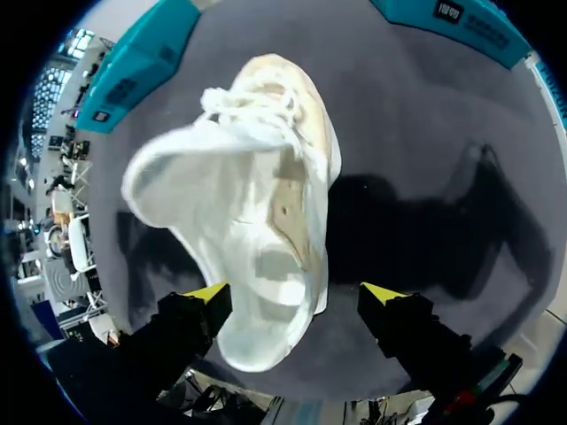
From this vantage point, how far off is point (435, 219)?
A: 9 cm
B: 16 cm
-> B: 16 cm
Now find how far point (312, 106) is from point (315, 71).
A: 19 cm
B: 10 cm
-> B: 10 cm
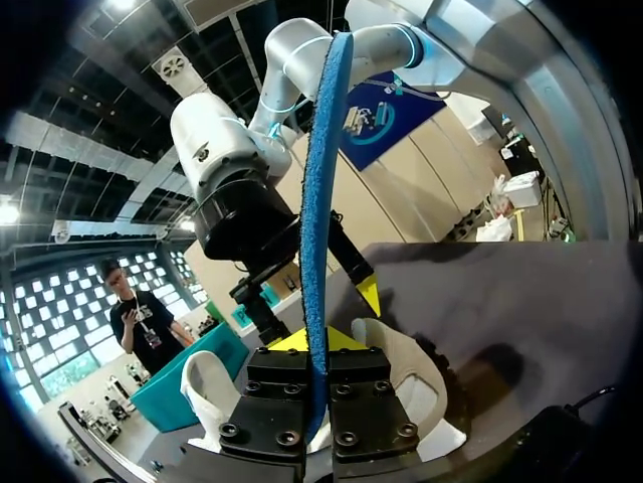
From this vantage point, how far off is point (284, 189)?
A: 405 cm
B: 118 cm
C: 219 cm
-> C: 219 cm
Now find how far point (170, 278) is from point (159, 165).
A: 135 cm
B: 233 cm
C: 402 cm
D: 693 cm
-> C: 402 cm
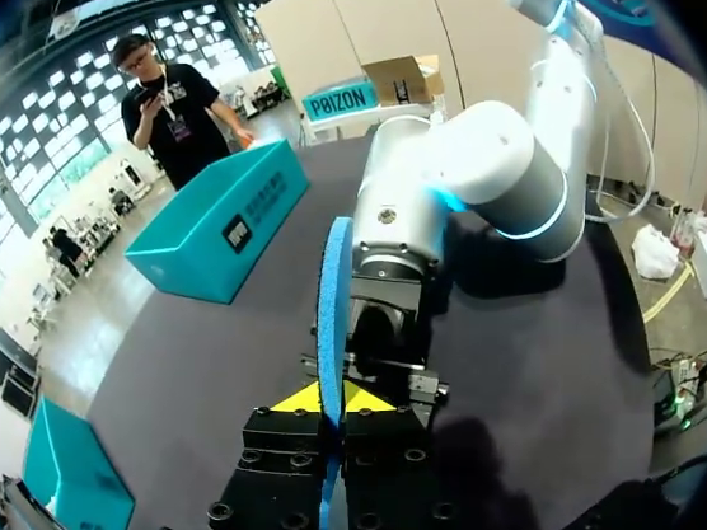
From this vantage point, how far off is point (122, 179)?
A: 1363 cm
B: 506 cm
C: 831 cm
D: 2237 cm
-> B: 506 cm
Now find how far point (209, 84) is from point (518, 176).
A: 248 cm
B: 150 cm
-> B: 150 cm
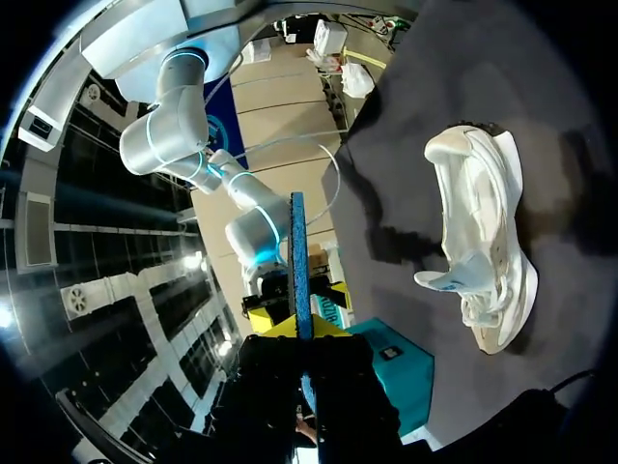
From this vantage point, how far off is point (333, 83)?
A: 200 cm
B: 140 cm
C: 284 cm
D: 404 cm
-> A: 200 cm
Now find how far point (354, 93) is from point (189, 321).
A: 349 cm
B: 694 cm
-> B: 694 cm
